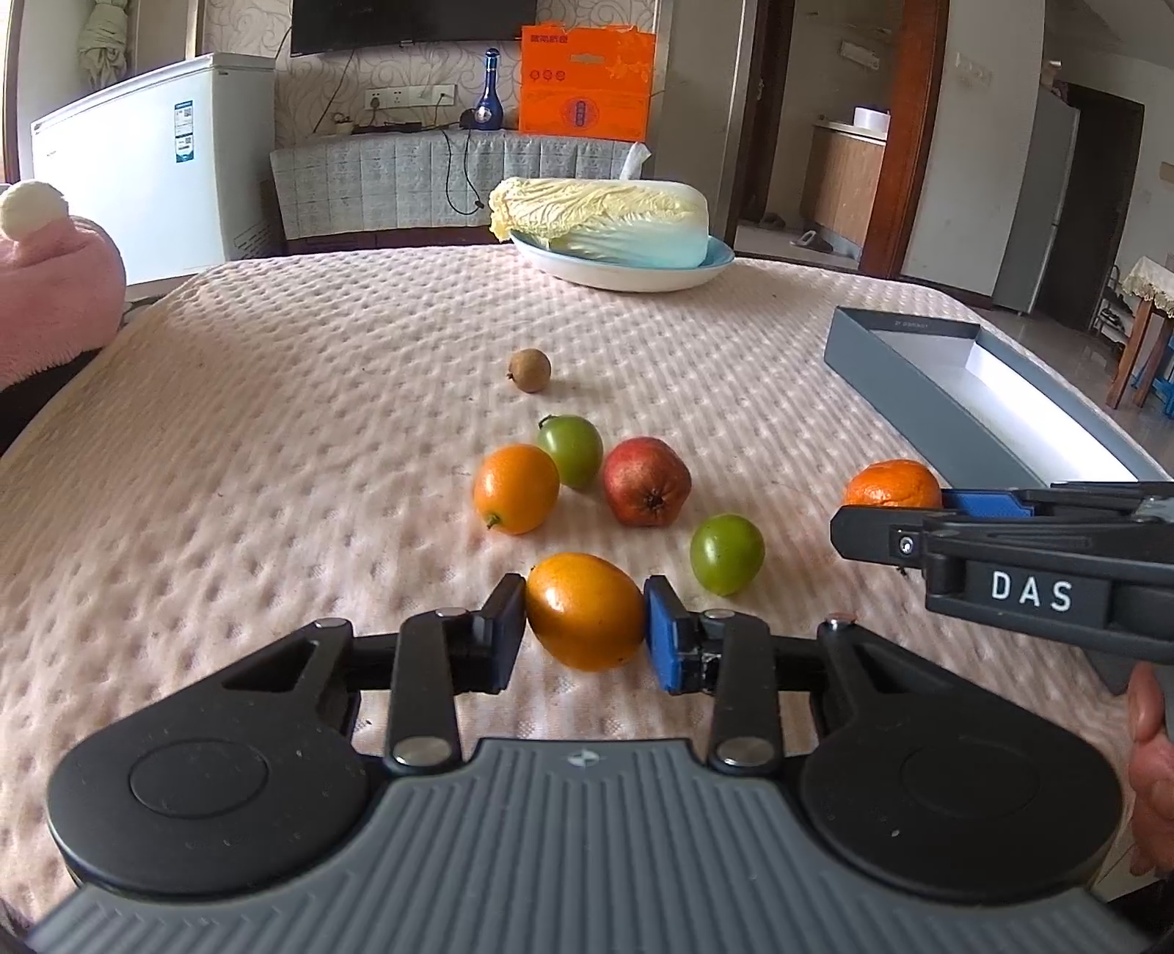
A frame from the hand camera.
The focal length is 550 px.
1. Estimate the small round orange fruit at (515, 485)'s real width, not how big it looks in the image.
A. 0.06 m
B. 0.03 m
B. 0.03 m
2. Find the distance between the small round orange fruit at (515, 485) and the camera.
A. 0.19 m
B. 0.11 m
A. 0.19 m
